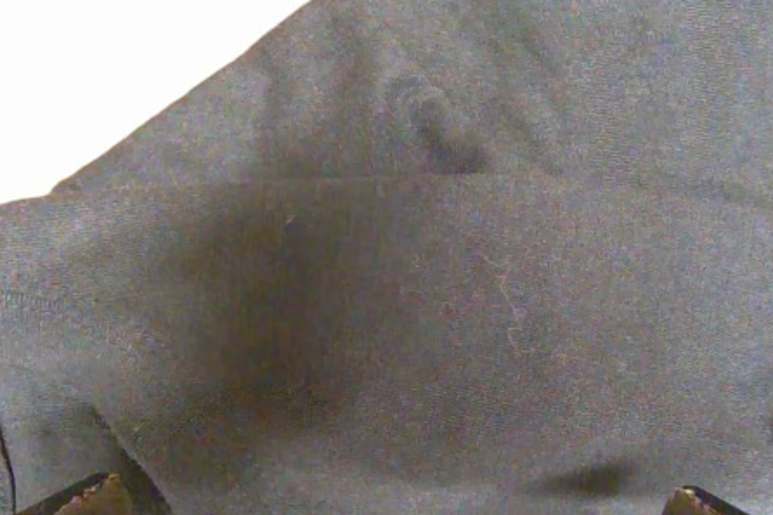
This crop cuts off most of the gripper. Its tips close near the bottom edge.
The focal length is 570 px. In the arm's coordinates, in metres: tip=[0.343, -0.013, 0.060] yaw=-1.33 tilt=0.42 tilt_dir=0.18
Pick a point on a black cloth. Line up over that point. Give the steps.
Black cloth: at (434, 300)
Where the gripper would land: (388, 413)
Gap right in the picture ≈ 0.013 m
Gap up in the picture ≈ 0.034 m
Picture right, in the arm's axes = (cos(yaw), sin(yaw)) = (cos(-1.33), sin(-1.33)) = (0.238, -0.971)
Picture up, in the arm's axes = (-sin(yaw), cos(yaw)) = (0.971, 0.238)
Move = gap right × picture right + gap up × picture up = 0.013 × (0.238, -0.971) + 0.034 × (0.971, 0.238) = (0.036, -0.005) m
Target = tip + move = (0.343, -0.013) + (0.036, -0.005) = (0.379, -0.018) m
Length of the move = √(0.036² + (-0.005)²) = 0.036 m
Already lined up (within 0.02 m)? 0.036 ≥ 0.02, so no
